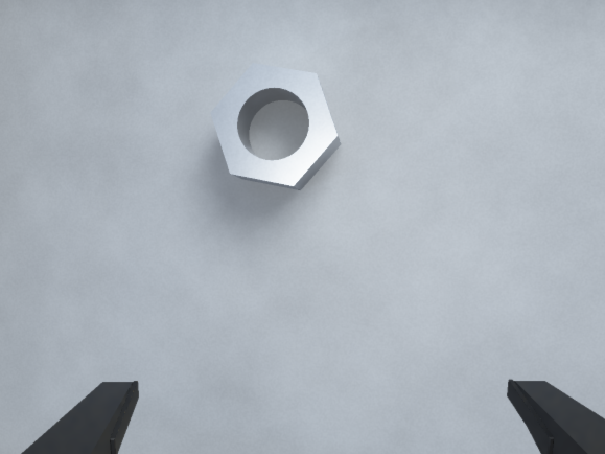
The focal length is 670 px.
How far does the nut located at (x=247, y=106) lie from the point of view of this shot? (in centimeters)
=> 23.0 cm
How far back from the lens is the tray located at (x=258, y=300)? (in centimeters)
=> 24.4 cm
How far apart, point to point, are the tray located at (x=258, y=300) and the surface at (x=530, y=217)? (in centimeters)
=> 10.0 cm
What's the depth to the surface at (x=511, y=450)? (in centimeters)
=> 23.2 cm
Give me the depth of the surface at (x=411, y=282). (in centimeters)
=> 23.8 cm
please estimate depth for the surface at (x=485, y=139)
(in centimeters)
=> 23.6 cm
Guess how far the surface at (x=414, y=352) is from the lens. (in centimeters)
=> 23.7 cm
